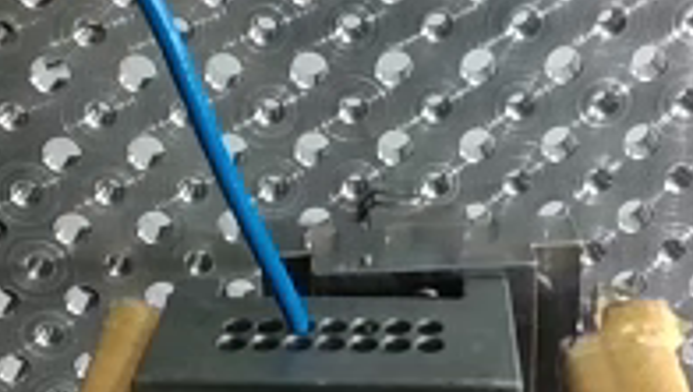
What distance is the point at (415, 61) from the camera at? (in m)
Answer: 0.247 metres
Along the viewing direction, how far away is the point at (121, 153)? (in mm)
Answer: 256 millimetres
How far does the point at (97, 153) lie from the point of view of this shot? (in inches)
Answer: 10.1 inches
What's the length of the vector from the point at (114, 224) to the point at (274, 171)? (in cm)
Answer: 4.2 centimetres
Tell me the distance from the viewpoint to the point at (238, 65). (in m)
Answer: 0.247 metres
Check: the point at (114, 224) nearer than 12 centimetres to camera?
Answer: no
